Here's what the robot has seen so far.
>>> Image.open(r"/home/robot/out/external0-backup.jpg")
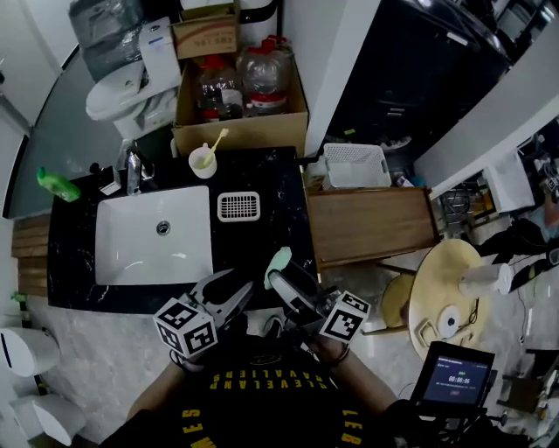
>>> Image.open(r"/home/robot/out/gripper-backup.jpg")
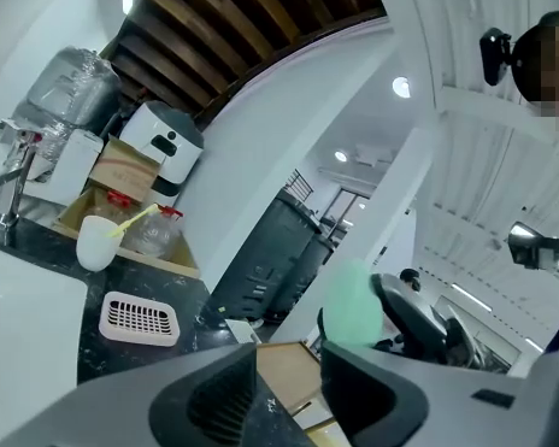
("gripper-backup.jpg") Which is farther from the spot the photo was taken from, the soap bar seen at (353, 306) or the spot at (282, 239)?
the spot at (282, 239)
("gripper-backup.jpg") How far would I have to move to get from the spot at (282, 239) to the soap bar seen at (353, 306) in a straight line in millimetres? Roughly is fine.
1027 mm
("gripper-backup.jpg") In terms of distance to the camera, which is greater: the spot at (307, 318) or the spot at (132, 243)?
the spot at (307, 318)
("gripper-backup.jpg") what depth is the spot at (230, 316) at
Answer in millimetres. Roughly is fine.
1080 mm
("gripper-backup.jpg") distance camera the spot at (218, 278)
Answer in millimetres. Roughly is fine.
790 mm
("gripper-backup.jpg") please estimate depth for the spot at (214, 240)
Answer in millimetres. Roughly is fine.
785 mm
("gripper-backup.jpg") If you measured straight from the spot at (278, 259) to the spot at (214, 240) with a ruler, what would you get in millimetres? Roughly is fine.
521 mm
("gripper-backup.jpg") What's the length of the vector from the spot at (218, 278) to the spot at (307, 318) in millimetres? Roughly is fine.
791 mm
